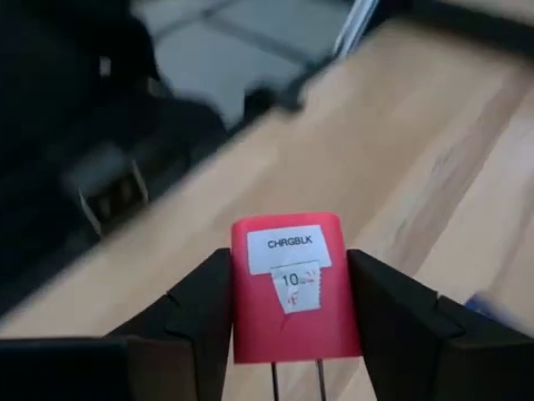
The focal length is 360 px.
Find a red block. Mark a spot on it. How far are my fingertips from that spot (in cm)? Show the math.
Where the fingertips would meet: at (289, 264), depth ≈ 10.9 cm
Red block: at (293, 319), depth ≈ 8.6 cm
Forward = object depth − fingertip depth = 8.6 − 10.9 = -2.3 cm
Right of the fingertips ≈ -0.1 cm
Down from the fingertips ≈ 0.9 cm
Distance = √(forward² + right² + down²) = √((-2.3)² + (-0.1)² + 0.9²) = 2.5 cm
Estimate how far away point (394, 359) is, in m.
0.074
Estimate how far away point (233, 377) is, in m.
0.203
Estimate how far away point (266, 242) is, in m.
0.094
